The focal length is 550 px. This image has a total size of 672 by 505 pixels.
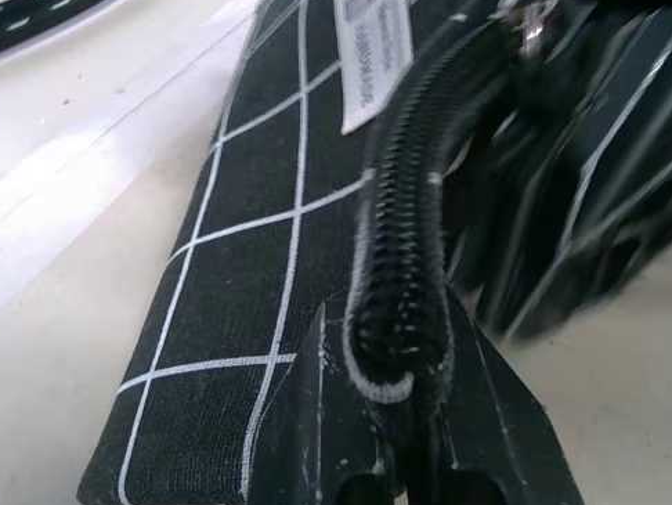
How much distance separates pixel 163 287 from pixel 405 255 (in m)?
0.105

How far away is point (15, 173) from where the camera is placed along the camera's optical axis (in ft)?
0.751

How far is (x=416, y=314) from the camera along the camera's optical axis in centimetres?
6.2

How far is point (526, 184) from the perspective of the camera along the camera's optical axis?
8.9 cm

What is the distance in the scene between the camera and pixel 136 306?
0.164 metres

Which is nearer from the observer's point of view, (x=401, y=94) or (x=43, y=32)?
(x=401, y=94)

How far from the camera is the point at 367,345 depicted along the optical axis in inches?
2.44

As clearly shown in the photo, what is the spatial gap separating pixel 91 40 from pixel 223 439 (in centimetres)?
29.2

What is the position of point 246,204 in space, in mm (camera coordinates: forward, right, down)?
(149, -24, -13)

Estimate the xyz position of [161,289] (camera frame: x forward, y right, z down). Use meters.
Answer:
(0.154, -0.050, 0.011)

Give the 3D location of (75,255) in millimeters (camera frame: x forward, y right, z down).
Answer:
(186, -90, 1)

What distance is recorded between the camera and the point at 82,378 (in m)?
0.147

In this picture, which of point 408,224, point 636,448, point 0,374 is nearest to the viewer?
point 408,224

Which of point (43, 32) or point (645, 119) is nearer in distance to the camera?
point (645, 119)

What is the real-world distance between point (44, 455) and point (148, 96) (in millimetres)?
179

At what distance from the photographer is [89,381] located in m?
0.145

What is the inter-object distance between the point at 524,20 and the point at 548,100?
0.046 feet

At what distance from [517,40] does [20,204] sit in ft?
0.654

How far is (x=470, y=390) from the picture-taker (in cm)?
6.6

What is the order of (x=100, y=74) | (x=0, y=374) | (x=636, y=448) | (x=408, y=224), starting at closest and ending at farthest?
(x=408, y=224) → (x=636, y=448) → (x=0, y=374) → (x=100, y=74)

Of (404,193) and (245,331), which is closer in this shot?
(404,193)

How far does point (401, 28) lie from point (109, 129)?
160 mm

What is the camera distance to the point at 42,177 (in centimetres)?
22.3
